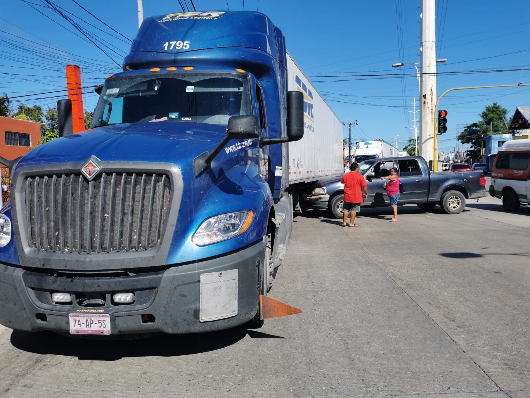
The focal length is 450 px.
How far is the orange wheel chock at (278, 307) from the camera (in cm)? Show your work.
Endpoints: (260, 317), (301, 310)
Actual span: about 36.1 cm
Apparent span = sqrt((301 - 260)^2 + (317 - 310)^2) = 42 px
Depth = focal length * actual span / apparent span = 450 * 36.1 / 42 = 386.8 cm
